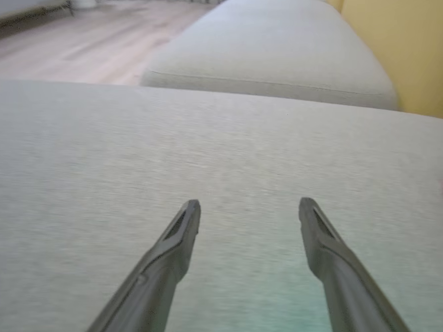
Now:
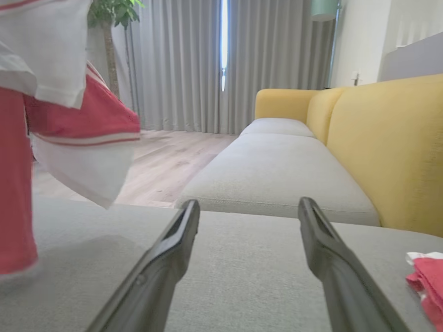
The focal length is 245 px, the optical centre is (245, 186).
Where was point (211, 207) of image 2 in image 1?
[181, 87]
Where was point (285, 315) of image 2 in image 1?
[259, 235]
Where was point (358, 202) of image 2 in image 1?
[376, 81]
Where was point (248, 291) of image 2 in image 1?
[206, 200]
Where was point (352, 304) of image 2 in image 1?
on the gripper
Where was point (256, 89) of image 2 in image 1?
out of view
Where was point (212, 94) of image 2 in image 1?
out of view
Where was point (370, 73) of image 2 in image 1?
out of view
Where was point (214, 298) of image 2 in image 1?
[150, 210]
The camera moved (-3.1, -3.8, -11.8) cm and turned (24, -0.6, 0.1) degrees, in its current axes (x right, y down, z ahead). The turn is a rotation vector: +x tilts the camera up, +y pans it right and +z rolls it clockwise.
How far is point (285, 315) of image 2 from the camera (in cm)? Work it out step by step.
In image 1: (259, 235)
Lens distortion: small
Without the rotation = (259, 235) rotated by (-24, 0.6, -0.1) degrees = (265, 360)
Parallax in y = 360 − 315 = 45 px
Pixels from centre = 360 − 186 = 174 px
Depth = (focal length × move down − pixels from centre × move ahead) / parallax = (245 × (-3.8) − 174 × (-11.8)) / 45 = (-931 − (-2053.2)) / 45 = 1122.2 / 45 = 24.9 cm
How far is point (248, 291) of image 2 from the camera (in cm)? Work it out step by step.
In image 1: (206, 200)
Lens distortion: small
Without the rotation = (206, 200) rotated by (-24, 0.6, -0.1) degrees = (204, 312)
Parallax in x = 204 − 248 = -44 px
Pixels from centre = 204 − 245 = -41 px
Depth = (focal length × move right − pixels from centre × move ahead) / parallax = (245 × (-3.1) − (-41) × (-11.8)) / (-44) = (-759.5 − 483.8) / (-44) = -1243.3 / (-44) = 28.3 cm
